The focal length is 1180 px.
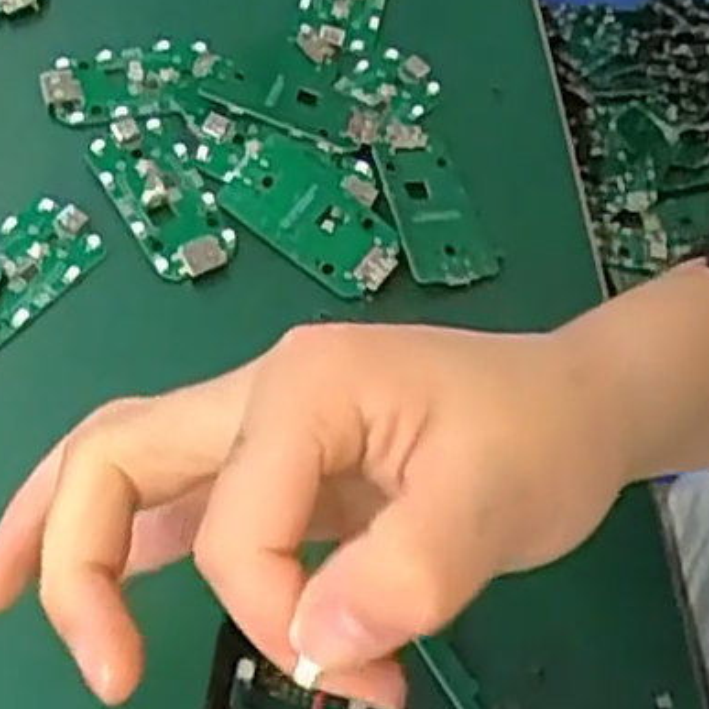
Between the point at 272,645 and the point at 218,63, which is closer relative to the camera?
the point at 272,645

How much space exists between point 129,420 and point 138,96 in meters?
0.194

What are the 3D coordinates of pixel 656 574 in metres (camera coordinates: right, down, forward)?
(0.087, 0.062, 0.352)

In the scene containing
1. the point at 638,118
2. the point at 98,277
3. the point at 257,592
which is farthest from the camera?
the point at 638,118

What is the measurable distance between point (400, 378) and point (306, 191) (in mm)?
164

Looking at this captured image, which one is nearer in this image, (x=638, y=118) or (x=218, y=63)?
(x=218, y=63)

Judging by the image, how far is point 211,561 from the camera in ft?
0.776

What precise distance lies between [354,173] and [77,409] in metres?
0.125

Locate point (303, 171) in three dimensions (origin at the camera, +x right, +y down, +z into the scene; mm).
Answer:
(-18, -63, 400)

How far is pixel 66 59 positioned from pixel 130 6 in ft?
0.116

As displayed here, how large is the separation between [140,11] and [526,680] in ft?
0.871

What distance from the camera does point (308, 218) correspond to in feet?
1.298

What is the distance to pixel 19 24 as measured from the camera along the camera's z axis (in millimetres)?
418

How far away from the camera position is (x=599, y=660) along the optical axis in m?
0.349

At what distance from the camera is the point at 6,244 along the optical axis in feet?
1.238

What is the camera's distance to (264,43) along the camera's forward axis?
0.428 m

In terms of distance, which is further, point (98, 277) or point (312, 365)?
point (98, 277)

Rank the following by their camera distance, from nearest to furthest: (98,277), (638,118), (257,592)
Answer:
1. (257,592)
2. (98,277)
3. (638,118)

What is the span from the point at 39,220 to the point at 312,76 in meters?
0.114

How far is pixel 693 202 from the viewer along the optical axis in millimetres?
827

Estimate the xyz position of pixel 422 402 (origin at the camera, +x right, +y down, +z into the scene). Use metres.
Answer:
(0.014, 0.009, 0.244)

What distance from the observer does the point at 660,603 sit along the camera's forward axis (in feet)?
1.155

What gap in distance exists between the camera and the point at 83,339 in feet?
1.215
